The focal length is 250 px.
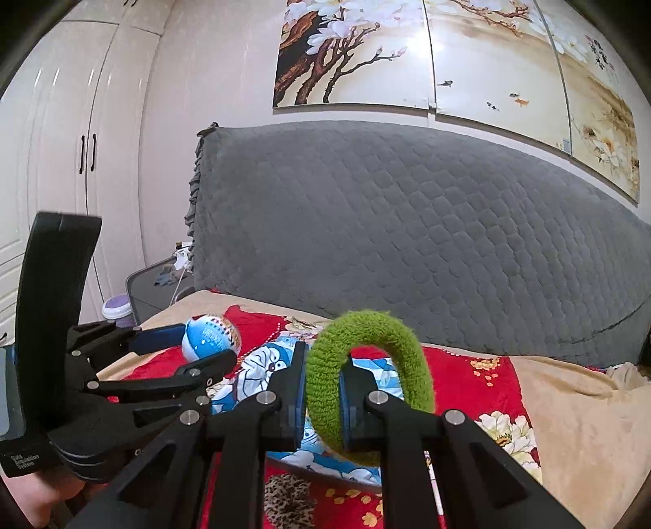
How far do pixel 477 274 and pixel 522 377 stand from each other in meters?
0.314

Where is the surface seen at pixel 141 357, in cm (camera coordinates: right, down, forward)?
(-43.3, 17.4, 46.2)

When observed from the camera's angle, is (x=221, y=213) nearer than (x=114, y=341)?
No

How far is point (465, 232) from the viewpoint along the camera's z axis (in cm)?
57.8

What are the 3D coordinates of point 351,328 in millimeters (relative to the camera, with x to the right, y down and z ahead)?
(12, 18, 102)

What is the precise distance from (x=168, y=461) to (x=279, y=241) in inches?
28.53

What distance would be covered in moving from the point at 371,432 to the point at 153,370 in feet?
1.820

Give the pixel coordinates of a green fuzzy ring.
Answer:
(366, 350)

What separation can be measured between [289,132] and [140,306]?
0.998m

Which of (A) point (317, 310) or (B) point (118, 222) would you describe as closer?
(A) point (317, 310)

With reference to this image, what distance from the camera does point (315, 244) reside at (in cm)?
71.4

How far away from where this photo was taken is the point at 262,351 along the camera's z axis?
19.89 inches

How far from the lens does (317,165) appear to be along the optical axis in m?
0.669

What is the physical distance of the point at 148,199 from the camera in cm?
121.6

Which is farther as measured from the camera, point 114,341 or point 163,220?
point 163,220

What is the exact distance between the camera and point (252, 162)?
2.363 feet

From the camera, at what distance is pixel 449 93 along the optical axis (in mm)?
605

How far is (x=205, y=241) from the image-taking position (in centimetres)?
83.3
